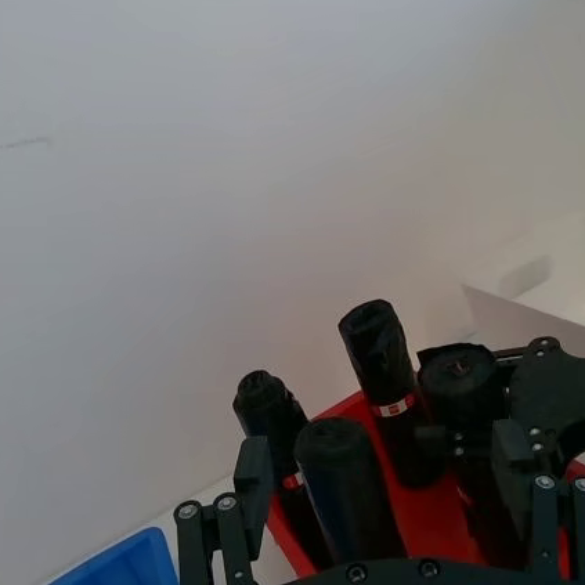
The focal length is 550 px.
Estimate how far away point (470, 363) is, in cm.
31.6
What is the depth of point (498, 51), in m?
0.609
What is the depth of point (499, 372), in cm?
31.0
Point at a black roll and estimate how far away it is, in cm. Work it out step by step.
Location: (336, 458)
Edges: (314, 505), (383, 480)
Span in the image = sqrt((383 - 314)^2 + (505 - 480)^2) = 73 px
Physical span: about 3.8 cm
Distance = focal length * physical span / span in the image = 550 * 3.8 / 73 = 28.6 cm
